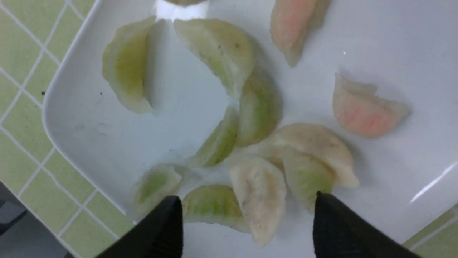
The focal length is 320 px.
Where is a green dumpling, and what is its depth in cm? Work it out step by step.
Location: (211, 204)
Edges: (214, 223), (221, 184)
Size in the image = sqrt((221 - 214)^2 + (223 - 184)^2) = 40 px
Physical size ≈ 2.7 cm
Depth = focal length * physical size / size in the image = 320 * 2.7 / 40 = 21.6 cm
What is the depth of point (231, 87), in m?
0.20
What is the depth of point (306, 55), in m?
0.19
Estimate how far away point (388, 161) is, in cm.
19.8
